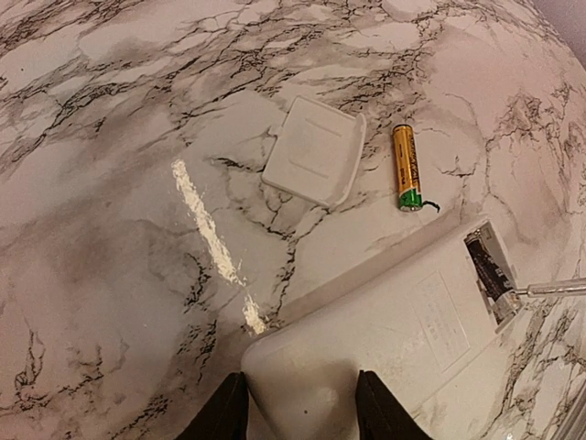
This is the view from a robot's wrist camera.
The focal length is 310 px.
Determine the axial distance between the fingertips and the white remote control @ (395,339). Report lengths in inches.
0.5 inches.
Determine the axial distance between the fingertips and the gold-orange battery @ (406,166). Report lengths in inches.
2.8 inches.
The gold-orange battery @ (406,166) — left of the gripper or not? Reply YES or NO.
NO.
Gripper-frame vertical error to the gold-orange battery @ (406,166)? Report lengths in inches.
2.2 inches up.
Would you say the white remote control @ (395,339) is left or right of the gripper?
Right.
